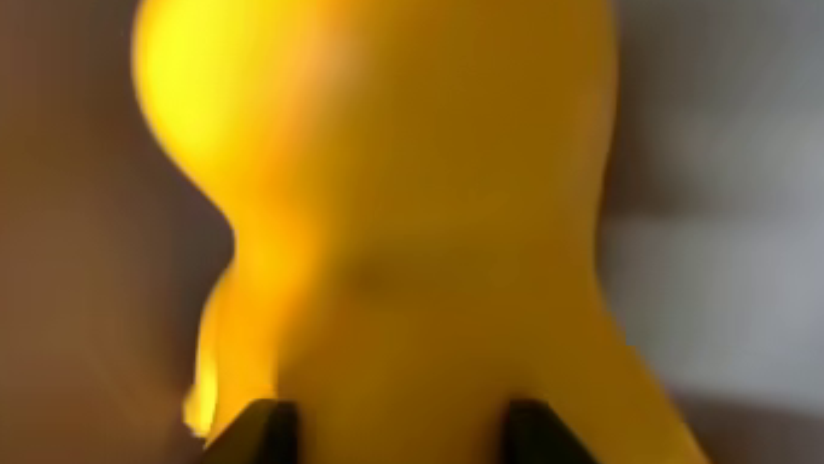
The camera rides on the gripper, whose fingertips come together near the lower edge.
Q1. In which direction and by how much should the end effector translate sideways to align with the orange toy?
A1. 1 millimetre left

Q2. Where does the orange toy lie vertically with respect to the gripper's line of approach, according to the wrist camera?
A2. 51 millimetres up

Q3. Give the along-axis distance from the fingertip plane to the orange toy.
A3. 5 millimetres

